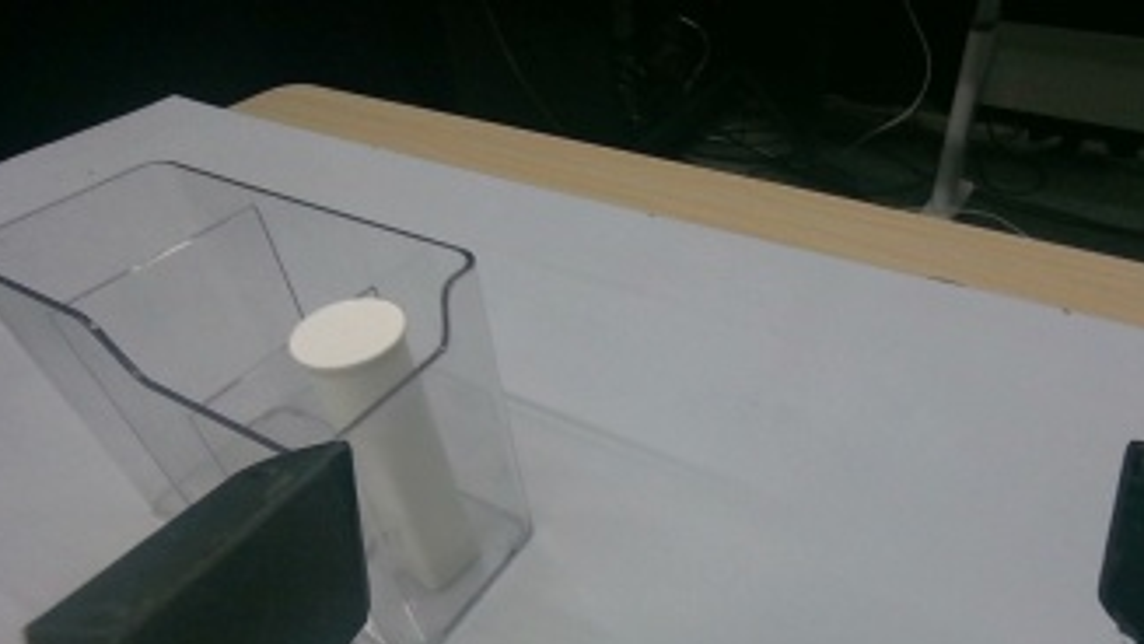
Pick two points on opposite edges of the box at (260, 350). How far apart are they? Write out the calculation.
Actual span ≈ 15.8 cm
Edge pixels: (30, 213), (529, 511)
Apparent span = sqrt((529 - 30)^2 + (511 - 213)^2) = 581 px
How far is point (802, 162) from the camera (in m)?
1.72
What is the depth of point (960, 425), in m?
0.27
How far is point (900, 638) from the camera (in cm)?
21.4
